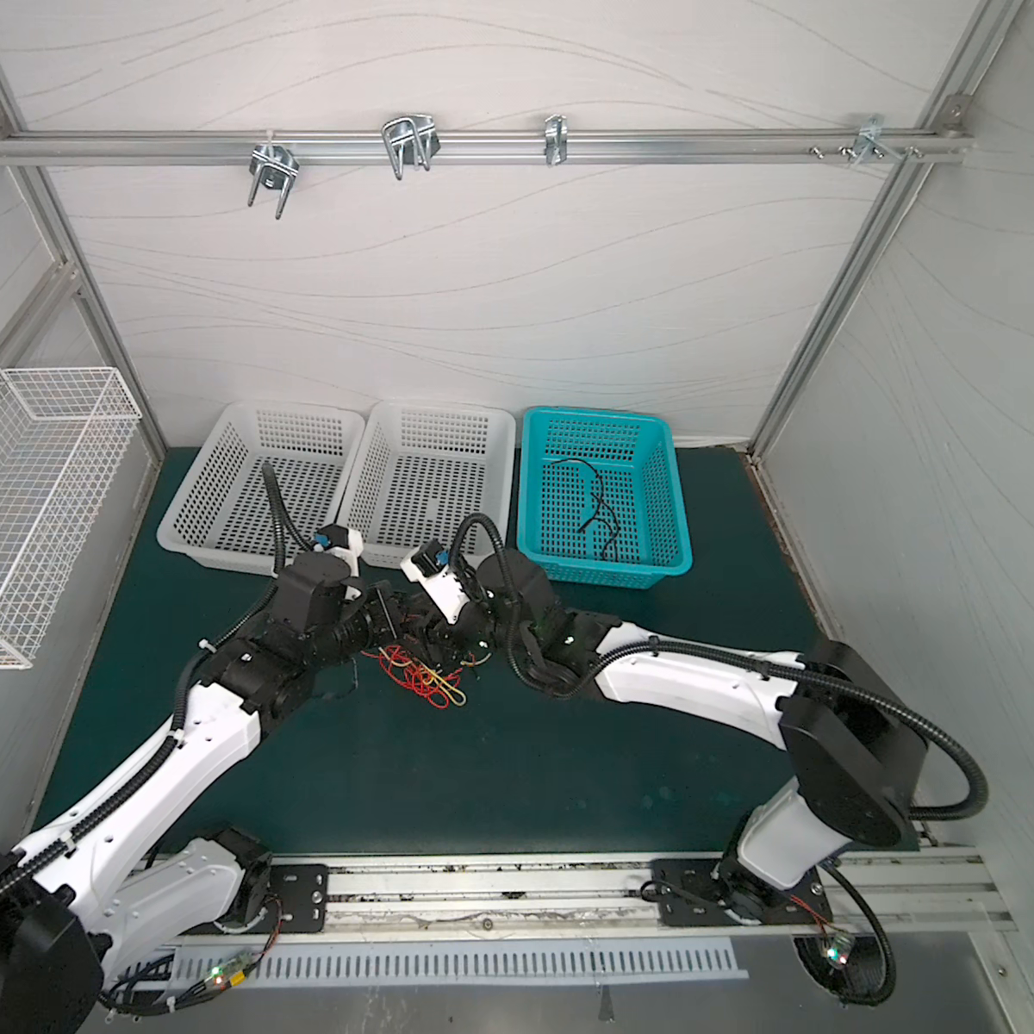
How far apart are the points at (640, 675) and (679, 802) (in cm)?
37.3
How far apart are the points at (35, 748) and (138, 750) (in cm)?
52.4
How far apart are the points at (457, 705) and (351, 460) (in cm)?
44.7
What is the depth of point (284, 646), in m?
0.601
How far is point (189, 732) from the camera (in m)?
0.508
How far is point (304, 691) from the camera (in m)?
0.579
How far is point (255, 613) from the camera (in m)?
0.607
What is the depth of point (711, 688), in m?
0.523
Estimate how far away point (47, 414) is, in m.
0.827
